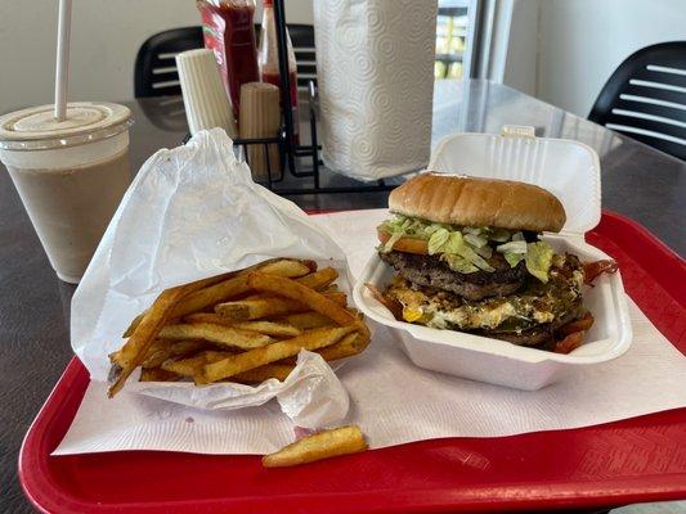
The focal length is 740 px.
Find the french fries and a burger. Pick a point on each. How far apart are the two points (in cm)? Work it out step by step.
French fries: pixel (242, 325), depth ≈ 40.9 cm
Burger: pixel (483, 262), depth ≈ 43.0 cm
Gap in the image plane ≈ 14.2 cm
Depth gap = 43.0 - 40.9 = 2.1 cm
Distance = √(gap in the image plane² + depth gap²) = √(14.2² + 2.1²) = 14.4 cm
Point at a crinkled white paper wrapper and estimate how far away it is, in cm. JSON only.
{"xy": [194, 244], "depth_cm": 42.0}
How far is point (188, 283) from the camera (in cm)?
40.7
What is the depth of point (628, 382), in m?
0.424
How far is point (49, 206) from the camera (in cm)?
49.1
